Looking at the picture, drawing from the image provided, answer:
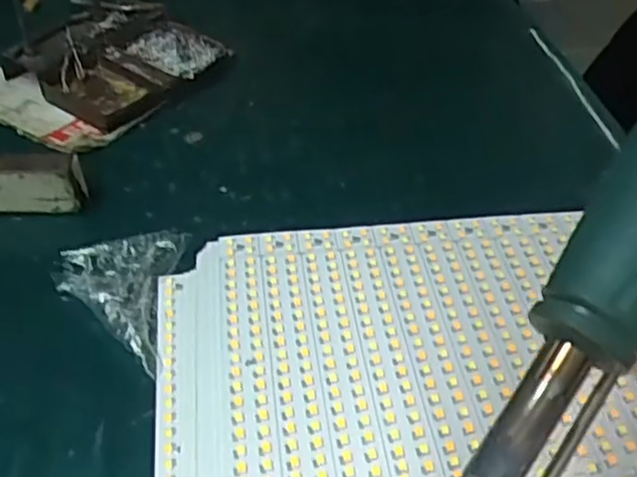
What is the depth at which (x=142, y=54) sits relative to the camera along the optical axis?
467mm

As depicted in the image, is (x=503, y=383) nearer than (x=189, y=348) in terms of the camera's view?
Yes

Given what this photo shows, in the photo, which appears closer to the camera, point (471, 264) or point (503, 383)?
point (503, 383)

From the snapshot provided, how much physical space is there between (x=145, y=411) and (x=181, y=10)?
34.6cm

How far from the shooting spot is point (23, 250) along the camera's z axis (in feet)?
1.11

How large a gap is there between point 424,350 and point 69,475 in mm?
143

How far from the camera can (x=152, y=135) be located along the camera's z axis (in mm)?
415

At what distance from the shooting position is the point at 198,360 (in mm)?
282

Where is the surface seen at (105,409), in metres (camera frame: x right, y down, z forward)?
(-0.086, 0.069, 0.277)

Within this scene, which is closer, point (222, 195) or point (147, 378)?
point (147, 378)

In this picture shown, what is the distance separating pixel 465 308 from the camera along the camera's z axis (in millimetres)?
290

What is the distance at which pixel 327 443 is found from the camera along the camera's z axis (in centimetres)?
24.3

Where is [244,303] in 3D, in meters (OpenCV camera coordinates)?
(-0.031, 0.027, 0.290)

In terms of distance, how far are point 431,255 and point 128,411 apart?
146 millimetres

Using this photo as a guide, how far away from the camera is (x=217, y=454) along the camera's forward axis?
0.24 metres

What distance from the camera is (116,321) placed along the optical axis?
296 mm

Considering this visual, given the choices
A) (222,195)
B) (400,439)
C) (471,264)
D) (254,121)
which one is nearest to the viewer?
(400,439)

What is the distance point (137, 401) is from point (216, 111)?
21.1 cm

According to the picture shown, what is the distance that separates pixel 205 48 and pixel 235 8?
8.6cm

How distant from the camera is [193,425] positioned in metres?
0.26

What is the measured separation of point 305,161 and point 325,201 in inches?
1.46

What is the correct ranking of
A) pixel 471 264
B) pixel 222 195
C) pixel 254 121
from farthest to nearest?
pixel 254 121
pixel 222 195
pixel 471 264

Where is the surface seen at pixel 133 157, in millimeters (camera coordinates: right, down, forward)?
(-108, -47, 399)
